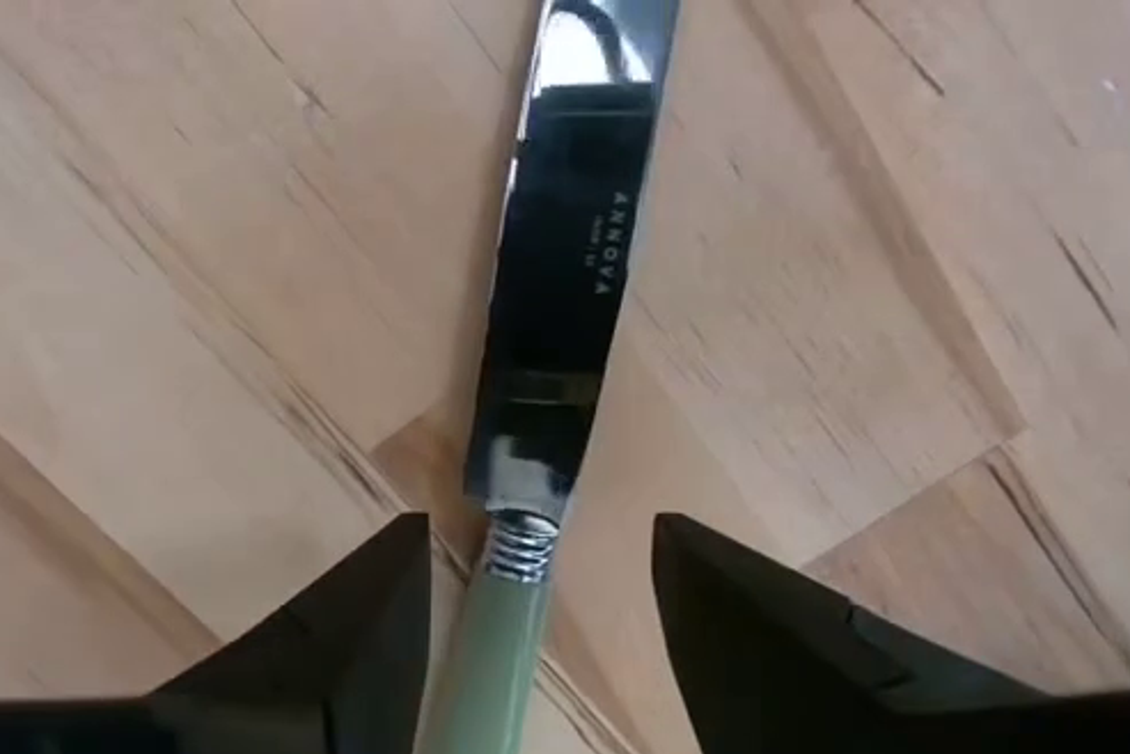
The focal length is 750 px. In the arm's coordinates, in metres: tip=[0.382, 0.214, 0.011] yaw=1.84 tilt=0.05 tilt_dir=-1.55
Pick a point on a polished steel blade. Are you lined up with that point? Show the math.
Polished steel blade: at (542, 393)
Spot straight below the gripper: (551, 507)
Gap right in the image ≈ -0.002 m
Gap up in the image ≈ 0.018 m
Image right, in the arm's axes = (cos(yaw), sin(yaw)) = (cos(1.84), sin(1.84)) = (-0.266, 0.964)
Image up, in the arm's axes = (-sin(yaw), cos(yaw)) = (-0.964, -0.266)
Move = gap right × image right + gap up × image up = -0.002 × (-0.266, 0.964) + 0.018 × (-0.964, -0.266) = (-0.017, -0.007) m
New position = tip + move = (0.382, 0.214) + (-0.017, -0.007) = (0.365, 0.207) m
Distance to move = √((-0.017)² + (-0.007)²) = 0.018 m
Lined up (within 0.02 m)? 0.018 < 0.02, so yes
